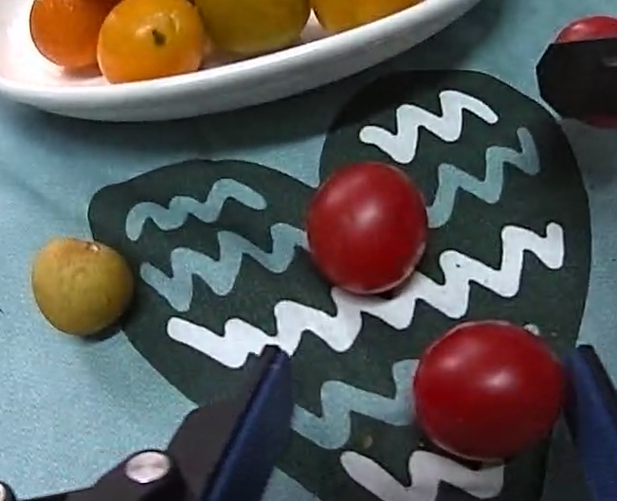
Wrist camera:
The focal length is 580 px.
Along the viewing direction, how far away is the surface at x=34, y=281? Give it in centimeters. Leave out the unit.
=> 14.0
Looking at this photo, would you say the surface at x=220, y=142 is nearer to the camera than the surface at x=544, y=405? (yes/no)
=> no
Estimate how far from the lens the surface at x=537, y=325 is. Give it in centimeters. Leave out the unit.
=> 13.4
Say whether the surface at x=412, y=30 sits closer to the lens than the surface at x=515, y=9 does. (yes/no)
=> yes
Distance of the surface at x=220, y=142 relative to the surface at x=136, y=31? Give it in centimeters. Leave out the unit.
=> 4.4
Give the depth of the surface at x=136, y=31 relative to the camera. Give it in centimeters. Leave out the unit.
=> 15.7
